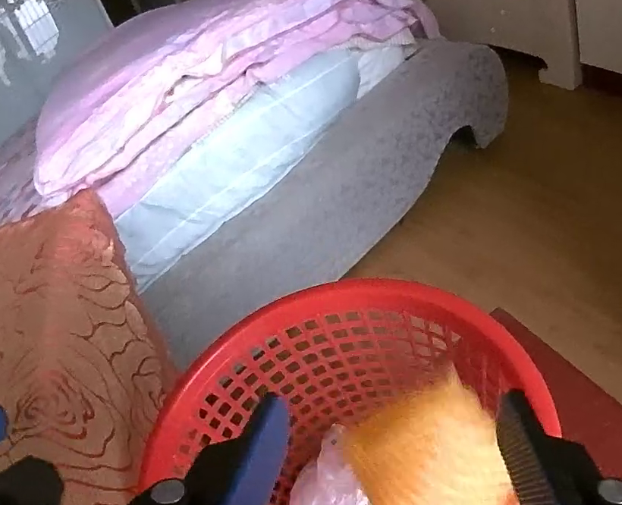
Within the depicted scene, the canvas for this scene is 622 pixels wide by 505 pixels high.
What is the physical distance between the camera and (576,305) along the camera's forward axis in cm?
76.0

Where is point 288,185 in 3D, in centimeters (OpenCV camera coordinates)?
(-4.6, -13.1, 91.4)

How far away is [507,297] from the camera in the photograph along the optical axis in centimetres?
83.9

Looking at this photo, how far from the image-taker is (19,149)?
154.0cm

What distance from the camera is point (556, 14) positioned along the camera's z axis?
1126mm

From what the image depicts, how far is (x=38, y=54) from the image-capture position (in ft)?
9.734

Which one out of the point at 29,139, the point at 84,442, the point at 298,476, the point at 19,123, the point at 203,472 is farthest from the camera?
the point at 19,123

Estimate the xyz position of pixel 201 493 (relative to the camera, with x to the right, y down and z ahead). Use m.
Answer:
(-0.022, 0.043, 0.077)

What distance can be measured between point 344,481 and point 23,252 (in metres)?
0.339

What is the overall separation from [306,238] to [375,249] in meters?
0.202

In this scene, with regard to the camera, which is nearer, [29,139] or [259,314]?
[259,314]

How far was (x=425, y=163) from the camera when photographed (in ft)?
3.389

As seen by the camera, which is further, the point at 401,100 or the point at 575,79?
the point at 575,79

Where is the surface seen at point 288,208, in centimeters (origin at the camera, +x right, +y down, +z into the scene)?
(-4.4, -8.4, 89.2)

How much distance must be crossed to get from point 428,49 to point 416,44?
35 millimetres

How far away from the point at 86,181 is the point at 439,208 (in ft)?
2.544

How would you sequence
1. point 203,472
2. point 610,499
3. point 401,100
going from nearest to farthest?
point 610,499
point 203,472
point 401,100

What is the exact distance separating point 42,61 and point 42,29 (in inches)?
10.11

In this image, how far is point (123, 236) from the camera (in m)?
0.822

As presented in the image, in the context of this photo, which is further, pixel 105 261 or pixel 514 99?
pixel 514 99

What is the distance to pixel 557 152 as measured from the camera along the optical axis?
1067mm

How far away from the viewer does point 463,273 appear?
0.924 metres

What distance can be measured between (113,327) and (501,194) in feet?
3.107
